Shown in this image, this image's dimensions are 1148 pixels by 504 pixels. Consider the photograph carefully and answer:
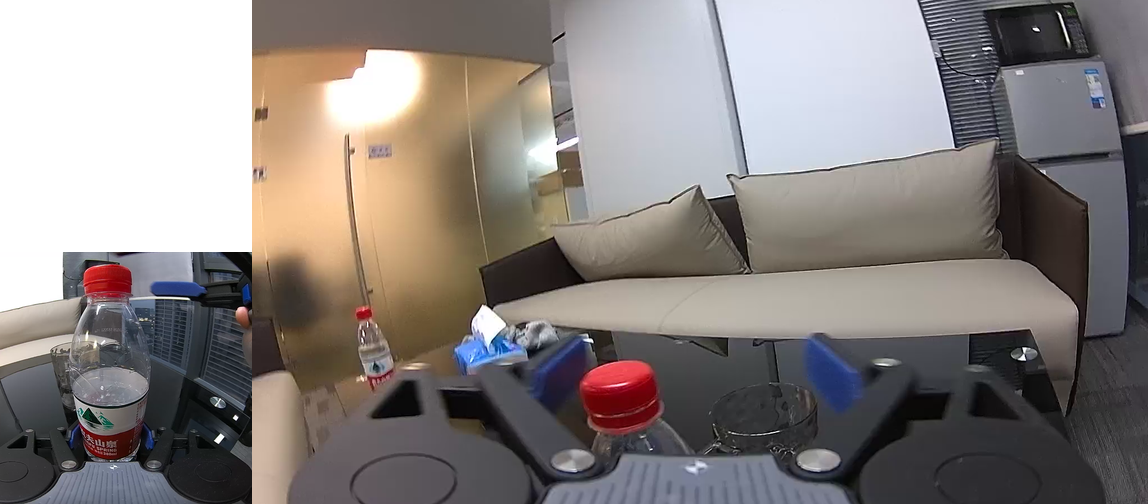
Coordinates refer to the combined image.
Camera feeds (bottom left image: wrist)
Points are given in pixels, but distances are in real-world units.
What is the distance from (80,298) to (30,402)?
1.268 metres

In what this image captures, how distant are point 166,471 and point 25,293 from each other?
5.756 feet

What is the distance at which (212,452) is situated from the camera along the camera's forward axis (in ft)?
0.208

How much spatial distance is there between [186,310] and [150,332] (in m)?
0.561

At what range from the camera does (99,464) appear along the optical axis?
0.060 m

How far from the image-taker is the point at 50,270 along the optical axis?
1.098m

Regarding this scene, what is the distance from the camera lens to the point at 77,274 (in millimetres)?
1556

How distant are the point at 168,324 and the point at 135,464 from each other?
4.647 ft

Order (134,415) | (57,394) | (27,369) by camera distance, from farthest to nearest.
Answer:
(27,369)
(57,394)
(134,415)

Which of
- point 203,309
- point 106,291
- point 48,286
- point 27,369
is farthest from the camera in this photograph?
point 48,286

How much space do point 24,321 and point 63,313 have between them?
35.7 cm

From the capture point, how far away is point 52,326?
1.104 m

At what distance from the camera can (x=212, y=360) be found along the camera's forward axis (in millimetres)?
1139

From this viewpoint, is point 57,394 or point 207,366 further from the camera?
point 207,366

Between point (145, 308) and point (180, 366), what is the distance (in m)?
0.727

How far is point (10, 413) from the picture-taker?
8.22 inches

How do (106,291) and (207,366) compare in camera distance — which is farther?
(207,366)

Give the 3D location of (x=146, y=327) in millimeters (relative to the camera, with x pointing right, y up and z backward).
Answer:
(243, 570, -1583)

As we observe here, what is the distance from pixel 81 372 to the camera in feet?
0.288

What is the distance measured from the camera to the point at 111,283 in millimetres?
72

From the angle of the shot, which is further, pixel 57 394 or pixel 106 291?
pixel 57 394

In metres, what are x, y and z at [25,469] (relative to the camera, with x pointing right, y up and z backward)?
(-0.045, -0.042, -0.044)

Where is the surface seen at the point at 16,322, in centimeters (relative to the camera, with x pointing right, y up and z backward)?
(-90.8, 49.9, -89.8)
